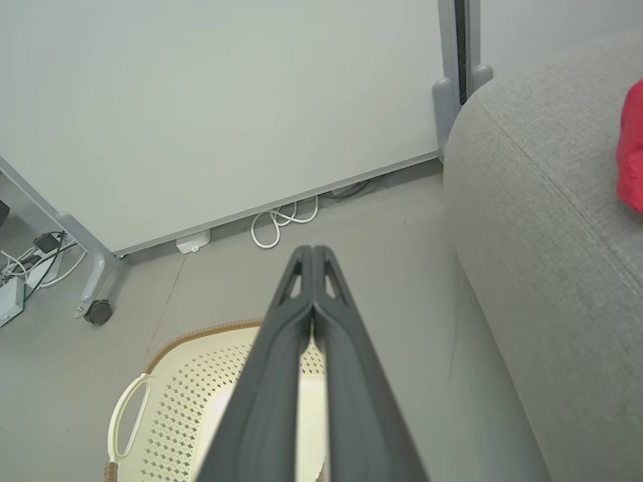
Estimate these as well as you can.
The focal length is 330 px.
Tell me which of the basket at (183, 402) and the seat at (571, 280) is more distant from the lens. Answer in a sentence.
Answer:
Of the basket at (183, 402) and the seat at (571, 280), the more distant from the viewpoint is the basket.
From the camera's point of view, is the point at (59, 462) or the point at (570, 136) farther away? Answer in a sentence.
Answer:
Looking at the point at (570, 136) and the point at (59, 462), the one further back is the point at (59, 462).
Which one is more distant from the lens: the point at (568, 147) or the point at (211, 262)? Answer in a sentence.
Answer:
Comparing how far the point at (568, 147) and the point at (211, 262) are from the camera, the farther is the point at (211, 262).
